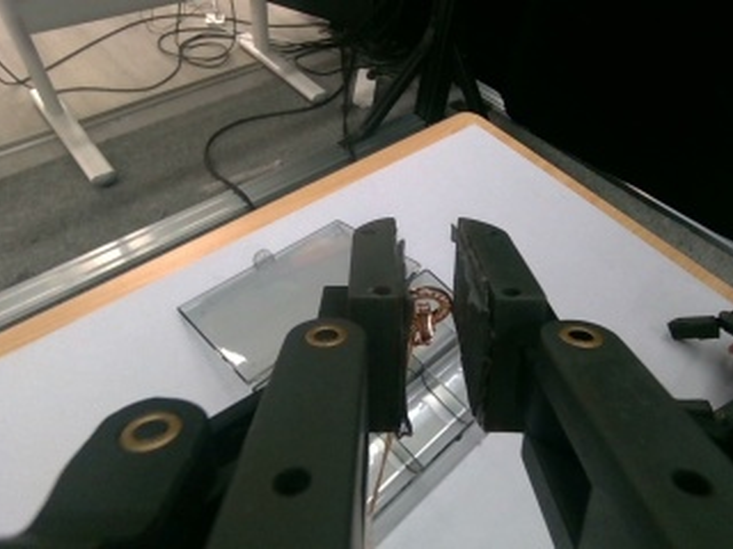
Prompt: Measure how far the box at [262, 309] and pixel [697, 252] are from each other. (Unit: centimetres) Just the number.
Response: 140.7

Prompt: Estimate the distance between the camera and pixel [24, 145]. (Unit: centimetres) Just the number.
Response: 149.3

Prompt: Depth to pixel [505, 158], please. (Unit: centimetres) Just the number.
Response: 63.3

